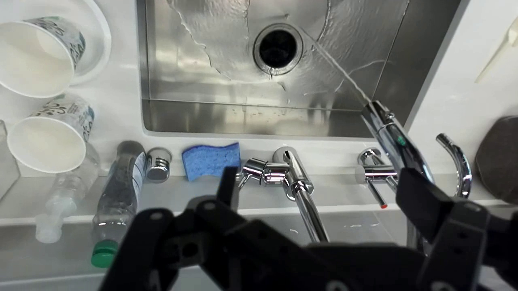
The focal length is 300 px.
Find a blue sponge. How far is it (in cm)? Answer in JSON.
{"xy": [207, 159], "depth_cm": 56.7}
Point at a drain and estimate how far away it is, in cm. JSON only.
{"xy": [277, 45], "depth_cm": 67.4}
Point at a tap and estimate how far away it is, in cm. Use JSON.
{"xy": [283, 172], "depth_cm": 55.0}
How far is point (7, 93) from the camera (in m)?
0.455
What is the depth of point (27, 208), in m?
0.483
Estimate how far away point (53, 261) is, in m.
0.424
